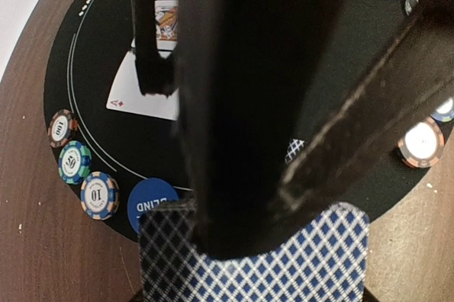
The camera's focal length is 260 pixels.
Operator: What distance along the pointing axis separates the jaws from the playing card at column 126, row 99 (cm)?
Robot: About 14.4 cm
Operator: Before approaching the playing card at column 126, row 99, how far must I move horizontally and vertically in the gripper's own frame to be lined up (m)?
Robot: 0.115 m to the left and 0.035 m up
